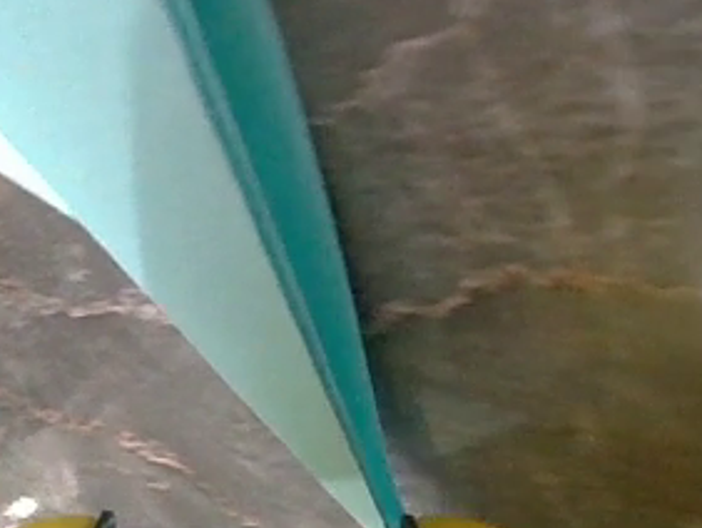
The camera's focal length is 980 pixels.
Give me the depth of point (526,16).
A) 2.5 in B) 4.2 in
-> A
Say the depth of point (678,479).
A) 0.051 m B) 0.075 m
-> B
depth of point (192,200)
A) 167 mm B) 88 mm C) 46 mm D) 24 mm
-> B
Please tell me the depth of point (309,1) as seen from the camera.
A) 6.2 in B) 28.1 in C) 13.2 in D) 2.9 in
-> D
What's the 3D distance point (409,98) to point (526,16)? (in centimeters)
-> 1.3 cm.
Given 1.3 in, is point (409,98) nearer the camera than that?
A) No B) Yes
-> A
